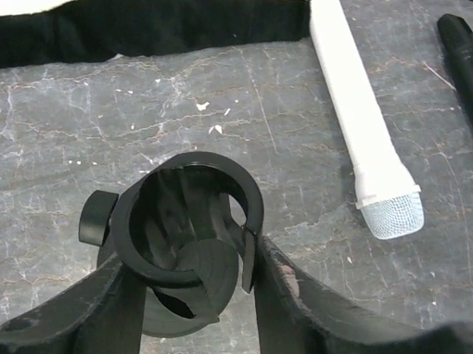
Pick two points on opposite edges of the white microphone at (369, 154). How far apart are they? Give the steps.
True span ≈ 20.0 cm
Edge pixels: (310, 17), (404, 234)
Span in the image = √((404 - 310)² + (234 - 17)²) = 236 px
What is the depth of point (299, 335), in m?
0.08
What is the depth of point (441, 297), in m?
0.34
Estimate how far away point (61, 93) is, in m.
0.35
